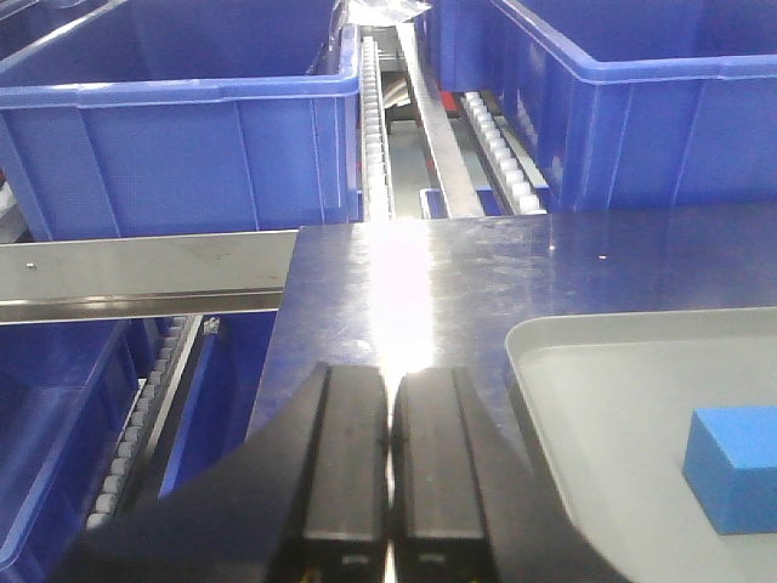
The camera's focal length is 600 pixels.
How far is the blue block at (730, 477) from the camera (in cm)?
22.1
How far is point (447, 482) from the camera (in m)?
0.08
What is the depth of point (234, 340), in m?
1.18
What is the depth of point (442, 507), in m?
0.08
